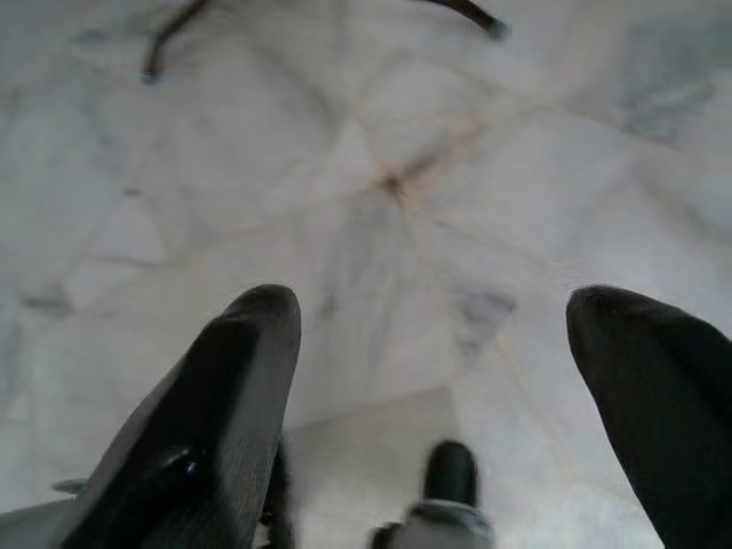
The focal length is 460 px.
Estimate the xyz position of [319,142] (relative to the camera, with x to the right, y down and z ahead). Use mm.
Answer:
(-83, -227, 814)

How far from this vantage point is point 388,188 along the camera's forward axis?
75.1 cm

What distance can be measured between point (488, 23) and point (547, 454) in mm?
688

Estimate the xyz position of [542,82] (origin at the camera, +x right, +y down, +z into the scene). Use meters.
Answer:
(0.300, -0.322, 0.787)

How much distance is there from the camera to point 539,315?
642 millimetres

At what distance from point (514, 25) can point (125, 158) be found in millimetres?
756

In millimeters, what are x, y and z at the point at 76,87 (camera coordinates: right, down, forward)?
(-585, -371, 925)

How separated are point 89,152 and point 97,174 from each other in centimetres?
5.1

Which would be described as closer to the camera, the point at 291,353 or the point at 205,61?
the point at 291,353

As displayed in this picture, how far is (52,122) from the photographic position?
0.92m

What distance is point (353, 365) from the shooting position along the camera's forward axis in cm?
67.9

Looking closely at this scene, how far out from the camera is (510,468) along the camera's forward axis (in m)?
0.60

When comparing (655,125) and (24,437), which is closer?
(655,125)

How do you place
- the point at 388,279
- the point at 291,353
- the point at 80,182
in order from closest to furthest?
the point at 291,353
the point at 388,279
the point at 80,182

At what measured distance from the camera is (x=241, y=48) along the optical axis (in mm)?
879

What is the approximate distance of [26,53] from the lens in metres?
0.97

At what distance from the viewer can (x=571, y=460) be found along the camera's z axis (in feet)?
1.94

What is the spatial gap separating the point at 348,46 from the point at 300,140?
7.88 inches

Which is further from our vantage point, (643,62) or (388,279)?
(643,62)

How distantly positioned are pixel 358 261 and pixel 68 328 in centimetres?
55.3

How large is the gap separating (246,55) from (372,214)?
0.42m

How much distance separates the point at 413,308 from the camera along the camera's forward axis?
26.78 inches

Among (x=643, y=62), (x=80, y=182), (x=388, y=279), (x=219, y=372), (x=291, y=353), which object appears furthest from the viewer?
(x=80, y=182)
